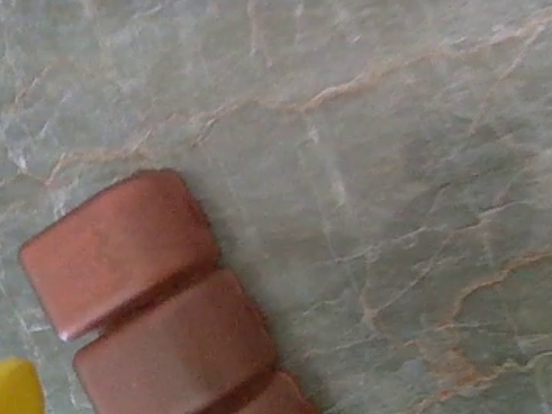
Camera distance of the spot at [283, 380]?

approximately 14.6 centimeters

Camera distance of the spot at [463, 271]?

approximately 13.8 centimeters

Camera distance of the spot at [483, 8]?

approximately 13.3 centimeters

Camera distance of the spot at [141, 203]?

approximately 14.4 centimeters

Camera distance of the spot at [185, 141]?

approximately 15.6 centimeters

Camera distance of the spot at [41, 35]?

approximately 16.7 centimeters

